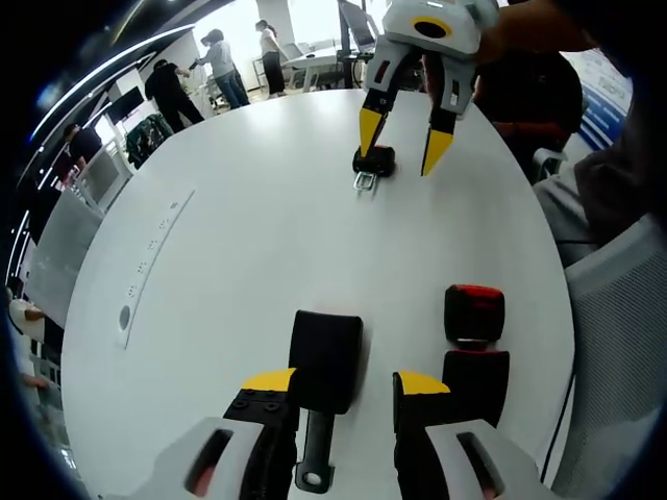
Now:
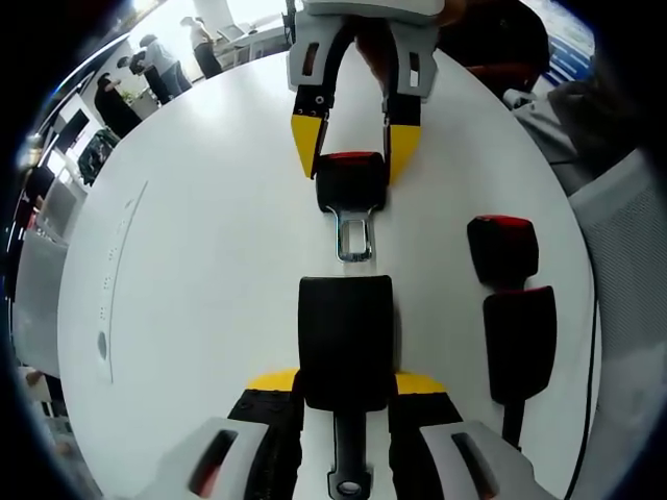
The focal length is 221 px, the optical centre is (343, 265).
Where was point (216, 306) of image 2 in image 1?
[237, 302]
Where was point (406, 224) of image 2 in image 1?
[399, 278]
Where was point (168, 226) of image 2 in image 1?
[211, 226]
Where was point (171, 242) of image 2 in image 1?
[211, 240]
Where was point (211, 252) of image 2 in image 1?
[243, 259]
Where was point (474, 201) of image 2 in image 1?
[465, 269]
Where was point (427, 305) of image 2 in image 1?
[397, 345]
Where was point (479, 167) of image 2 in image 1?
[481, 238]
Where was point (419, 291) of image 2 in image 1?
[393, 332]
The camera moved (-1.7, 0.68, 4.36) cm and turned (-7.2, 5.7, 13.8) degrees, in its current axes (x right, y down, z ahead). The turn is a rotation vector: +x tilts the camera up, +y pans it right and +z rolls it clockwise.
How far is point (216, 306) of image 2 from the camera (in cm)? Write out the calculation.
Match in image 1: (237, 302)
Lens distortion: too large to triangulate
Depth by eye ~ 15.0 cm
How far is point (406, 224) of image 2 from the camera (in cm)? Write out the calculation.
Match in image 1: (399, 278)
Lens distortion: small
Without the rotation = (399, 278) rotated by (7.2, -5.7, -13.8) degrees = (375, 240)
Disparity in x = 375 - 406 = -31 px
Pixels from centre = 375 - 343 = 32 px
Depth = (focal length * move right - pixels from centre * move ahead) / disparity = (221 * (-1.7) - 32 * 4.36) / (-31) = (-375.7 - 139.52) / (-31) = -515.22 / (-31) = 16.6 cm
